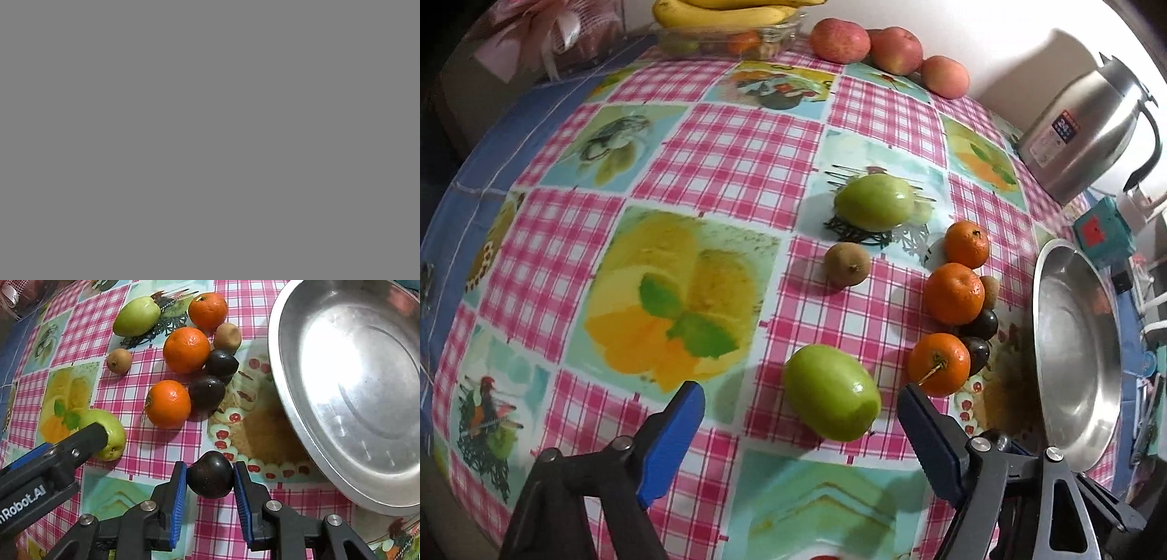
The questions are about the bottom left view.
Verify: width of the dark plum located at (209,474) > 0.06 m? No
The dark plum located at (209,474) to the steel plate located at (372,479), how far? 0.128 m or so.
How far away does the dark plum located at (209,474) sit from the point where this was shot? About 0.110 m.
